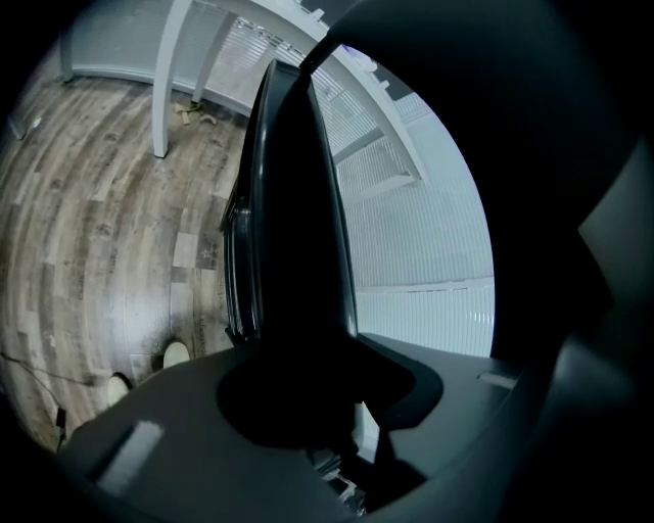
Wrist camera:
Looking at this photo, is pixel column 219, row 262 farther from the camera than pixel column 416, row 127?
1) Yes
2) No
2) No
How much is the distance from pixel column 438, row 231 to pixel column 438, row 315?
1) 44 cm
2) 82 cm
1) 44 cm
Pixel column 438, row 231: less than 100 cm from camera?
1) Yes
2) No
1) Yes
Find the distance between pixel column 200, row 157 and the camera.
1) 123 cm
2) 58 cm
2) 58 cm
